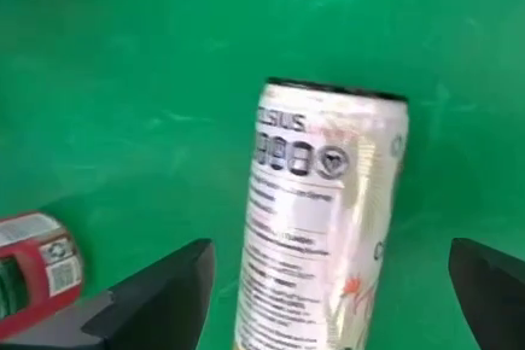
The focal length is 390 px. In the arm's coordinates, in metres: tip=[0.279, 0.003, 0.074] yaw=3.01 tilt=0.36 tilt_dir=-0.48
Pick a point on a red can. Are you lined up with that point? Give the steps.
Red can: at (1, 267)
Spot straight below the gripper: (387, 197)
Gap right in the image ≈ -0.176 m
Gap up in the image ≈ -0.035 m
Image right, in the arm's axes = (cos(yaw), sin(yaw)) = (cos(3.01), sin(3.01)) = (-0.991, 0.131)
Image up, in the arm's axes = (-sin(yaw), cos(yaw)) = (-0.131, -0.991)
Move = gap right × image right + gap up × image up = -0.176 × (-0.991, 0.131) + (-0.035) × (-0.131, -0.991) = (0.179, 0.012) m
New position = tip + move = (0.279, 0.003) + (0.179, 0.012) = (0.458, 0.015) m
Distance to move = √(0.179² + 0.012²) = 0.179 m
Lined up (within 0.02 m)? 0.179 ≥ 0.02, so no
